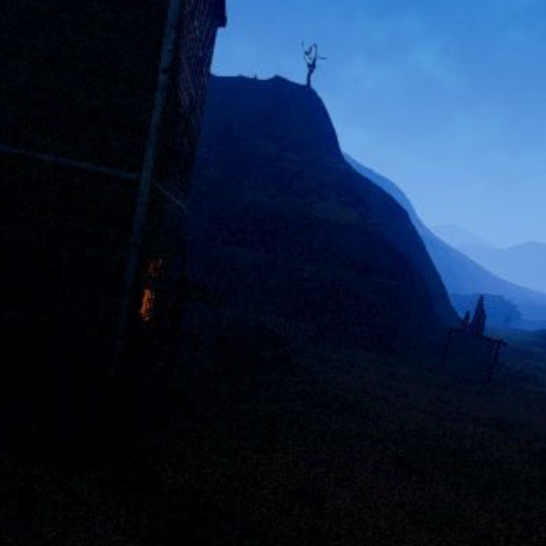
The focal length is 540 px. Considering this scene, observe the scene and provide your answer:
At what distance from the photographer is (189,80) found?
46.6 ft

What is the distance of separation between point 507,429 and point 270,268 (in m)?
15.7

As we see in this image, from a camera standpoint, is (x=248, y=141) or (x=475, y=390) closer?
(x=475, y=390)

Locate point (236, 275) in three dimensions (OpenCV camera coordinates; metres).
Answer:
(-1.95, 0.27, 29.09)

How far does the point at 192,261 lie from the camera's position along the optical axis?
2962 cm

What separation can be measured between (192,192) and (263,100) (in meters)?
22.2

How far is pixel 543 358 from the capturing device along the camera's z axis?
46410mm

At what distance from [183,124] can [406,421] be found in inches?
411

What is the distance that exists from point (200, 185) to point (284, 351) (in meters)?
21.0

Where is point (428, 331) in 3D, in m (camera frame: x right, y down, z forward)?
(9.74, 3.80, 33.82)

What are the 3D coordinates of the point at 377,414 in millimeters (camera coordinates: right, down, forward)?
(3134, 4304, 15910)

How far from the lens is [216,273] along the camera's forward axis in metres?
29.2

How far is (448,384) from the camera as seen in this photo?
23.8 metres

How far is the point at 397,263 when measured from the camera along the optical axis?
3567 cm

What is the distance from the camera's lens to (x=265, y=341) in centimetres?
1938

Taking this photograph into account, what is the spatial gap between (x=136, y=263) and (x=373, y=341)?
64.6 ft

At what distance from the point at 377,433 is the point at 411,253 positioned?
41.8 m

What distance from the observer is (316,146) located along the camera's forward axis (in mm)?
52377

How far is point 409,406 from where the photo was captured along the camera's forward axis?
17749 millimetres
